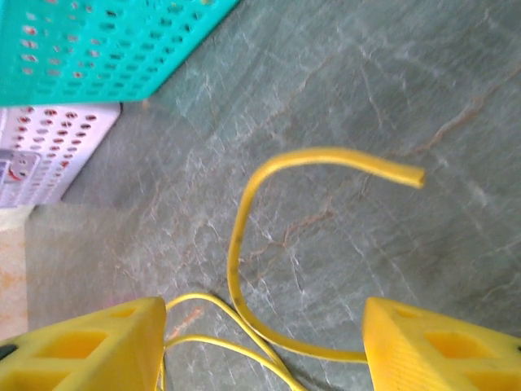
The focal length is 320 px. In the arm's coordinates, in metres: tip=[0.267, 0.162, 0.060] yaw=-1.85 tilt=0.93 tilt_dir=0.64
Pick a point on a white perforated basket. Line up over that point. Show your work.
White perforated basket: at (47, 142)
Spot straight below the gripper: (349, 286)
Offset right in the picture ≈ -0.273 m
Offset up in the picture ≈ 0.093 m
Picture right, in the arm's axes = (cos(yaw), sin(yaw)) = (cos(-1.85), sin(-1.85)) = (-0.276, -0.961)
Picture up, in the arm's axes = (-sin(yaw), cos(yaw)) = (0.961, -0.276)
Move = offset right * picture right + offset up * picture up = -0.273 * (-0.276, -0.961) + 0.093 * (0.961, -0.276) = (0.165, 0.237) m
Goal = tip + move = (0.267, 0.162) + (0.165, 0.237) = (0.432, 0.399) m
Distance to move = sqrt(0.165^2 + 0.237^2) = 0.289 m
Lined up before moving (within 0.02 m)? 0.289 >= 0.02, so no
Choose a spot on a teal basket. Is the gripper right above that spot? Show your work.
Teal basket: at (94, 50)
Spot straight below the gripper: (349, 286)
Offset right in the picture ≈ -0.106 m
Offset up in the picture ≈ 0.113 m
Picture right, in the arm's axes = (cos(yaw), sin(yaw)) = (cos(-1.85), sin(-1.85)) = (-0.276, -0.961)
Picture up, in the arm's axes = (-sin(yaw), cos(yaw)) = (0.961, -0.276)
Move = offset right * picture right + offset up * picture up = -0.106 * (-0.276, -0.961) + 0.113 * (0.961, -0.276) = (0.138, 0.071) m
Goal = tip + move = (0.267, 0.162) + (0.138, 0.071) = (0.405, 0.233) m
Distance to move = sqrt(0.138^2 + 0.071^2) = 0.155 m
Lined up (within 0.02 m)? 0.155 >= 0.02, so no
